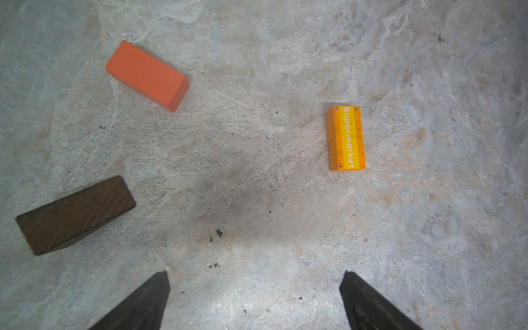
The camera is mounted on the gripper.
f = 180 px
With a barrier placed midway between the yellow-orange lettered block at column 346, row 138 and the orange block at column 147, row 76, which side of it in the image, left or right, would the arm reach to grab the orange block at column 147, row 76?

Left.

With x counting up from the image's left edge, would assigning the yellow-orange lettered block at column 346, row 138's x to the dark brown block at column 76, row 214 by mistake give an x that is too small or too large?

Too large.

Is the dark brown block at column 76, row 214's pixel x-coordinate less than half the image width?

Yes.

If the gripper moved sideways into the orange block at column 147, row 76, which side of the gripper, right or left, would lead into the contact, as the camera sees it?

Left.

